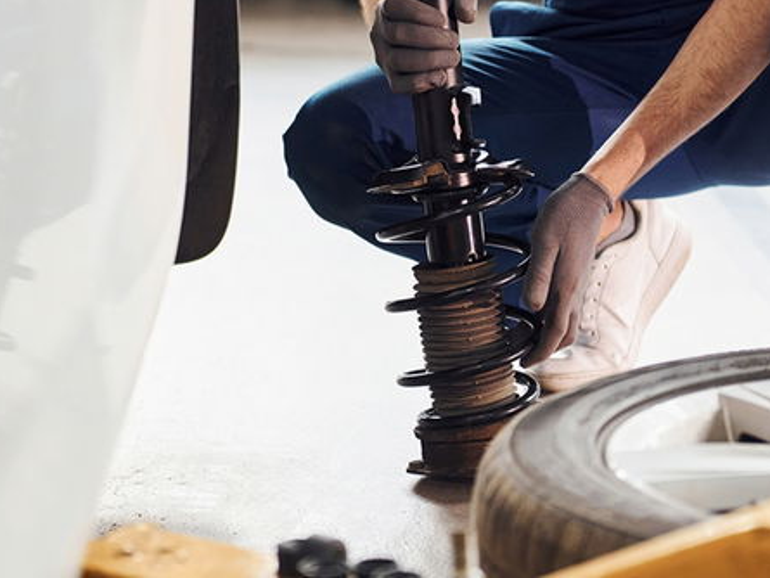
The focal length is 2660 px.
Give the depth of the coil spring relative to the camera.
2.62 m
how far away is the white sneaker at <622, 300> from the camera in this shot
2.94 m
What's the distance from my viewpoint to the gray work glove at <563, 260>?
2.56 m
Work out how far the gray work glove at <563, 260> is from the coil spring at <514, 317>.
0.09 m
